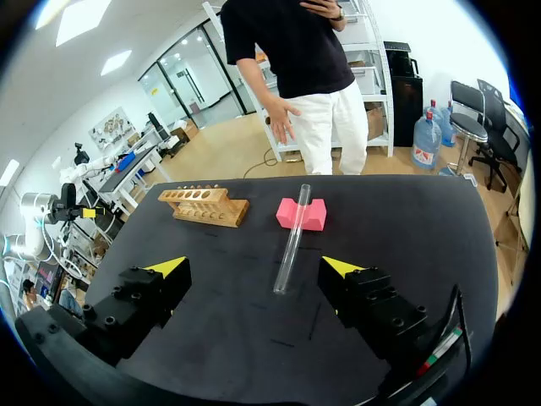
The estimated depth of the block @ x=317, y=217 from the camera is 27.6 cm.
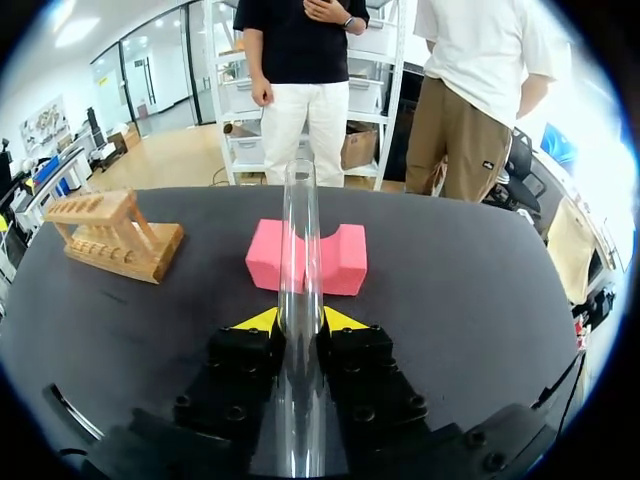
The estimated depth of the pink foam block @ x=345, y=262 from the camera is 13.8 cm.
